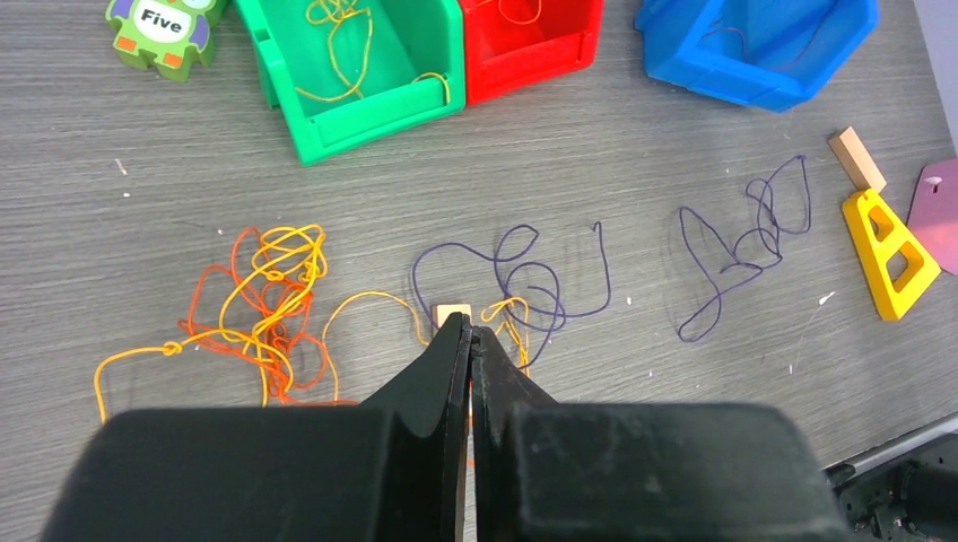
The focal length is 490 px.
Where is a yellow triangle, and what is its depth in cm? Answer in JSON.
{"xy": [879, 243], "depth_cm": 49.4}
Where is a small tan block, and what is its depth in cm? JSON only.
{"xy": [850, 149], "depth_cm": 50.4}
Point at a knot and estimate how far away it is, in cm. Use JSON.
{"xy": [167, 349], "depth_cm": 25.0}
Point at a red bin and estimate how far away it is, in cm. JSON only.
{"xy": [504, 25], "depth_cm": 39.5}
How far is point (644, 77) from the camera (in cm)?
44.2
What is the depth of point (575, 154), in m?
0.404
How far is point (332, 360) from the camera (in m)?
0.319
